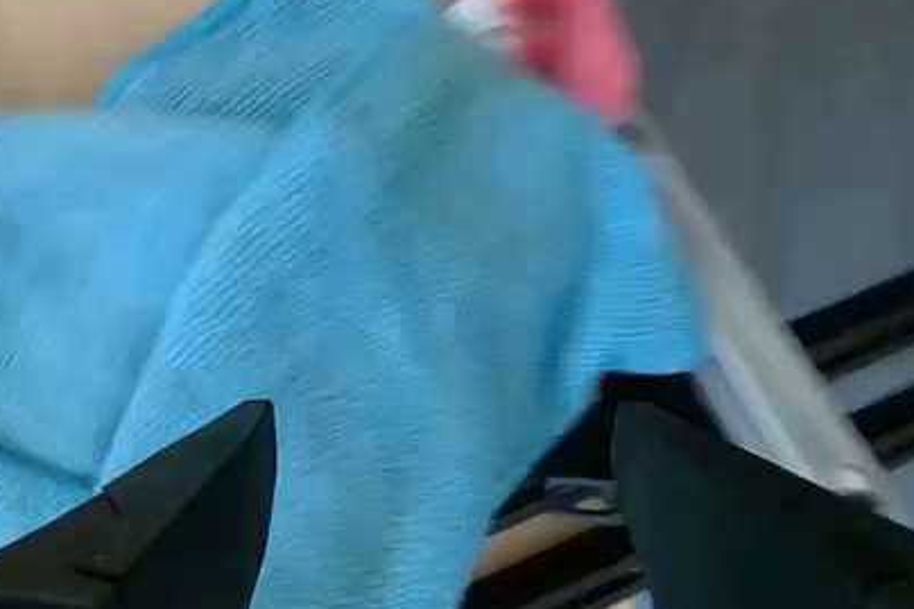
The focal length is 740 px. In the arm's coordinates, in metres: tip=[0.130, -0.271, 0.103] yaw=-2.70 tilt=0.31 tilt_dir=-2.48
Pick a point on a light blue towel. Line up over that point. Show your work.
Light blue towel: pixel (272, 263)
Going straight down, the gripper lands at: (340, 312)
Error right in the picture: about -0.015 m
Error up in the picture: about 0.013 m
Picture right, in the arm's axes = (cos(yaw), sin(yaw)) = (cos(-2.70), sin(-2.70)) = (-0.904, -0.427)
Picture up, in the arm's axes = (-sin(yaw), cos(yaw)) = (0.427, -0.904)
Move = error right * picture right + error up * picture up = -0.015 * (-0.904, -0.427) + 0.013 * (0.427, -0.904) = (0.019, -0.005) m
Target = tip + move = (0.130, -0.271) + (0.019, -0.005) = (0.149, -0.276) m
Length of the move = sqrt(0.019^2 + (-0.005)^2) = 0.01965 m
Already lined up (within 0.02 m)? 0.01965 < 0.02, so yes
